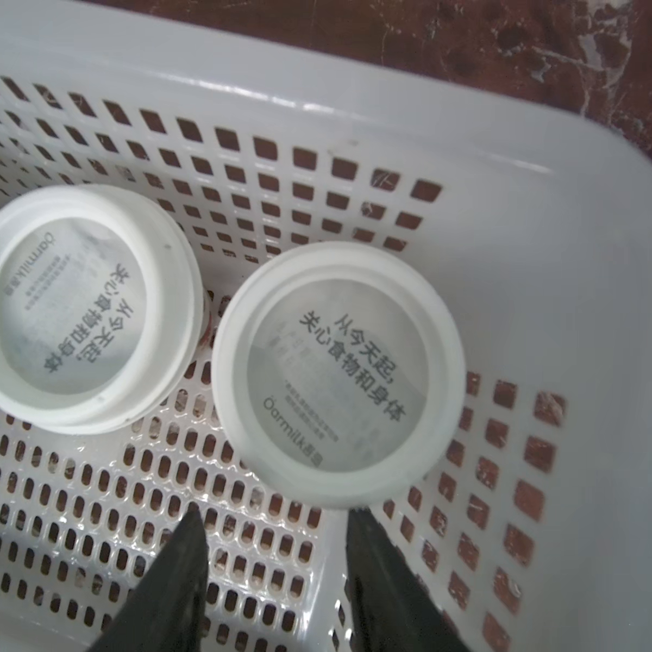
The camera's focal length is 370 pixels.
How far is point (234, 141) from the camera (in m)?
0.092
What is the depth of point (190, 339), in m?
0.110
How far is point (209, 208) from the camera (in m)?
0.118
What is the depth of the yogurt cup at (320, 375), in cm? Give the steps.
True size ≈ 6.7 cm
Edges: (212, 375), (465, 375)
Apparent size = 465 - 212 = 253 px
Distance from the camera = focal length × true size / apparent size = 370 × 6.7 / 253 = 9.8 cm
